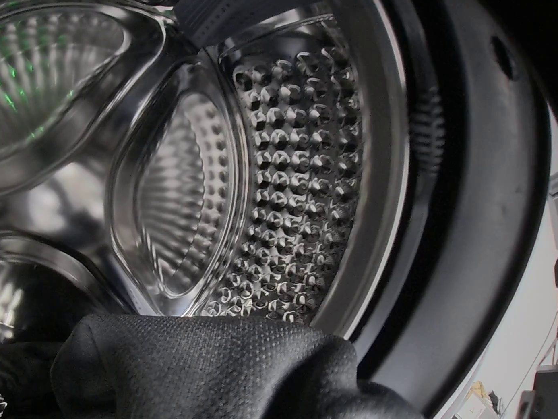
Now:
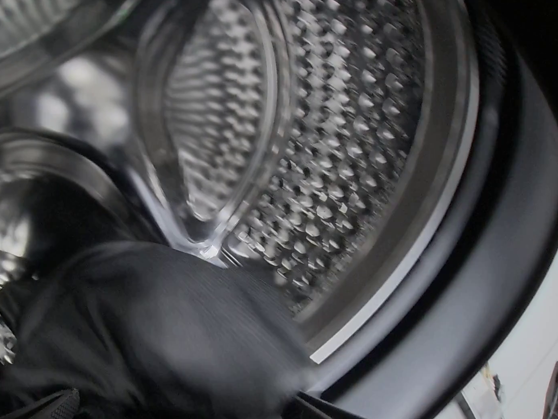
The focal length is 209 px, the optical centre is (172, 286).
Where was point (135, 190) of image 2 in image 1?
[109, 276]
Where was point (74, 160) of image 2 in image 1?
[57, 254]
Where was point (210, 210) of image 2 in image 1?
[180, 288]
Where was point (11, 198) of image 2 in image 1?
[1, 276]
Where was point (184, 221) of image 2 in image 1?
[157, 299]
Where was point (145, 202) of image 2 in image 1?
[119, 285]
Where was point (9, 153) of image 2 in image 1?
[3, 244]
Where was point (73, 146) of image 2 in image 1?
[57, 244]
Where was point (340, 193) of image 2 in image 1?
[296, 268]
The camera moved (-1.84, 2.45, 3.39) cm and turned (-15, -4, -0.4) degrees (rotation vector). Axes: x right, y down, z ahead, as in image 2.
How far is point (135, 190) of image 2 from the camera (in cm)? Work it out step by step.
In image 1: (109, 276)
Lens distortion: too large to triangulate
Estimated depth ~ 20.8 cm
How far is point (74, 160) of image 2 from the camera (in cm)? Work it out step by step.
In image 1: (57, 254)
Lens distortion: too large to triangulate
Estimated depth ~ 16.3 cm
